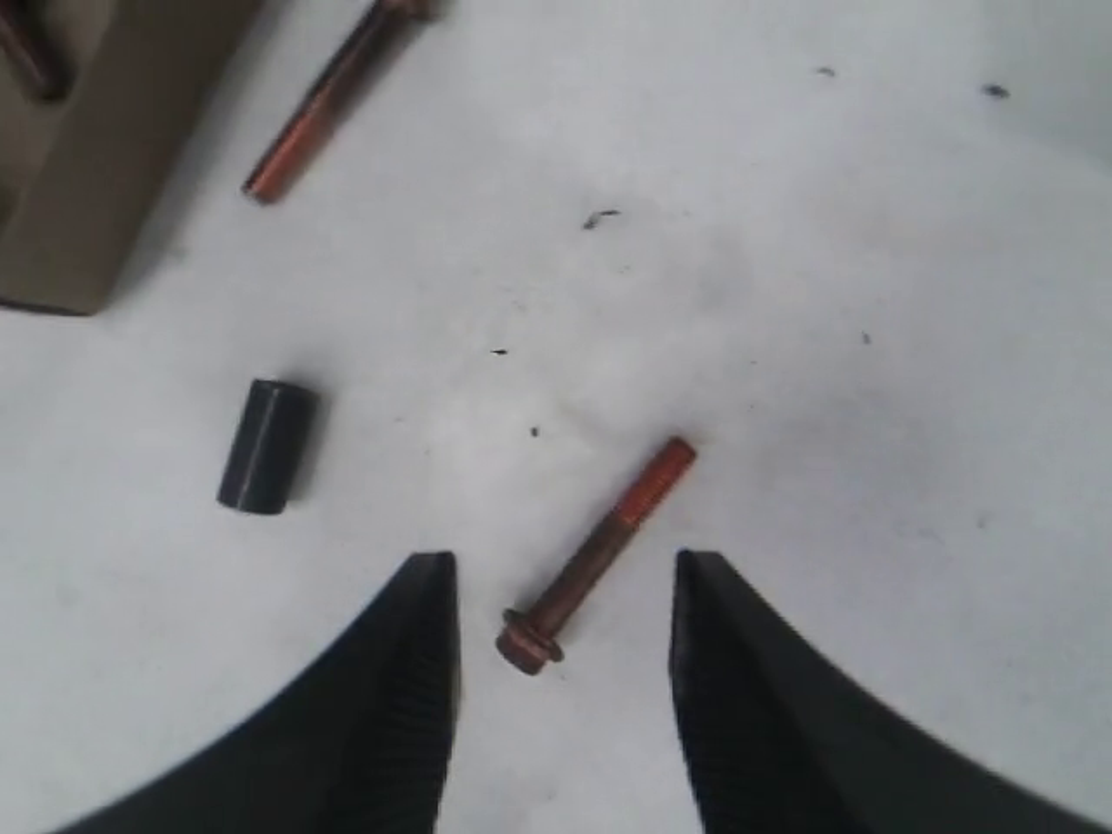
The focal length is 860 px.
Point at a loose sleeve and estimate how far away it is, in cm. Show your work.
Location: (266, 445)
Edge pixels: (248, 512), (289, 383)
Span in pixels = sqrt((289 - 248)^2 + (512 - 383)^2) = 135 px
Real span: about 3.4 cm
Depth = focal length * real span / span in pixels = 860 * 3.4 / 135 = 21.7 cm
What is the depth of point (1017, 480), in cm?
23.1
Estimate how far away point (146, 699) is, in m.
0.235
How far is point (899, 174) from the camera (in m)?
0.229
